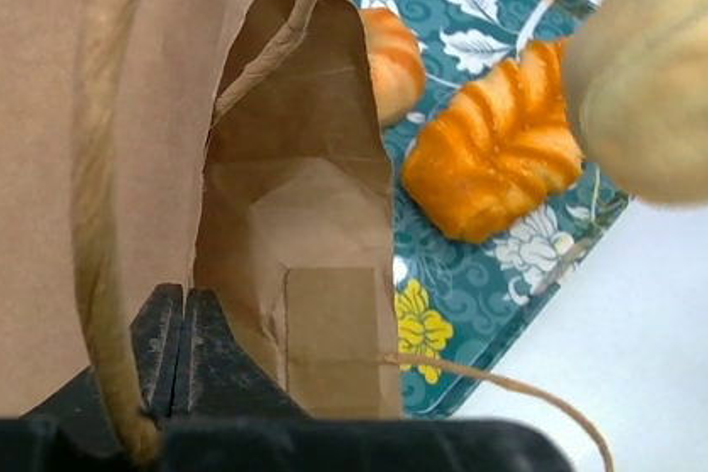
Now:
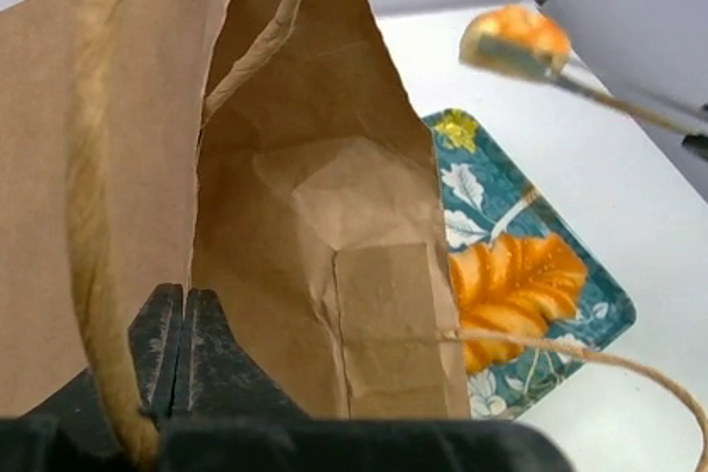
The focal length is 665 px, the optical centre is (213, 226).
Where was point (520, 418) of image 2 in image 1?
[593, 250]
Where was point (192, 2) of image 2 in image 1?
moved
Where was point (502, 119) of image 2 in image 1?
out of view
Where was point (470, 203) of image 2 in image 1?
[483, 18]
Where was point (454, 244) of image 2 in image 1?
[475, 69]
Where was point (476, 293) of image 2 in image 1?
[513, 119]
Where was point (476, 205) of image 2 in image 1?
[492, 18]
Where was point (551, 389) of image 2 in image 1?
[622, 208]
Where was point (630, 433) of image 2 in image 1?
out of view
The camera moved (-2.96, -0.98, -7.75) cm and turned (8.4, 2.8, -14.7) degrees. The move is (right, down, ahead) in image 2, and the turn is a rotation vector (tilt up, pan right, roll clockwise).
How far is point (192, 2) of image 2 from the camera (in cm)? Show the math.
Match in image 1: it moved, so can't triangulate
Depth by eye ~ 17.5 cm
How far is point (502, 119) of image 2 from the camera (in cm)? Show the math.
Match in image 1: out of view, so can't triangulate
Depth by eye ~ 71.9 cm
